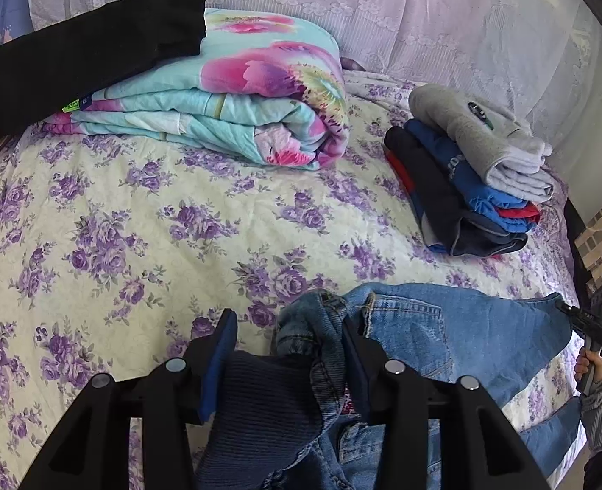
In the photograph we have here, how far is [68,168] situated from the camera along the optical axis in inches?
7.54

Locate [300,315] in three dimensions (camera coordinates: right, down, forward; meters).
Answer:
(0.000, 0.039, 0.142)

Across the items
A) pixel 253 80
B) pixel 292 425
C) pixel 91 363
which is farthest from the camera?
pixel 253 80

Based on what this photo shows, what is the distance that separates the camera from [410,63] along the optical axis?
19.81 inches

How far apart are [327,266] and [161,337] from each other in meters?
0.144

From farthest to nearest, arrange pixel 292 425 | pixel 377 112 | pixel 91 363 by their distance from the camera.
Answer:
1. pixel 377 112
2. pixel 91 363
3. pixel 292 425

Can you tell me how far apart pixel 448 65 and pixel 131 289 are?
77.5 cm

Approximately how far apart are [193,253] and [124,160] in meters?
0.144

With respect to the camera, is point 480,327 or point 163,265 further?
point 480,327

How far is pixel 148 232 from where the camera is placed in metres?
0.188

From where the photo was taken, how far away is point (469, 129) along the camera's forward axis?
0.810 ft

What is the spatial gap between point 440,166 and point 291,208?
8.62 inches

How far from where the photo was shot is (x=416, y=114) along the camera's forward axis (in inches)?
14.36

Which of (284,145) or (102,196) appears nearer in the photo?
(102,196)

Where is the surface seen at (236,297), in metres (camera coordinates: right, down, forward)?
(-0.046, 0.038, 0.183)

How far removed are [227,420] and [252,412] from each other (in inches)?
0.41

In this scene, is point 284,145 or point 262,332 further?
point 284,145

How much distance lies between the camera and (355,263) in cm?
23.7

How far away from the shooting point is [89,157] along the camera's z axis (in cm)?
20.8

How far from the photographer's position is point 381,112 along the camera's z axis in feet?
1.593

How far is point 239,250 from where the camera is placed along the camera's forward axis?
0.205 meters

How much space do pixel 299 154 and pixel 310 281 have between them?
0.139 metres

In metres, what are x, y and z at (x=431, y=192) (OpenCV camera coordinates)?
(0.175, -0.071, 0.315)
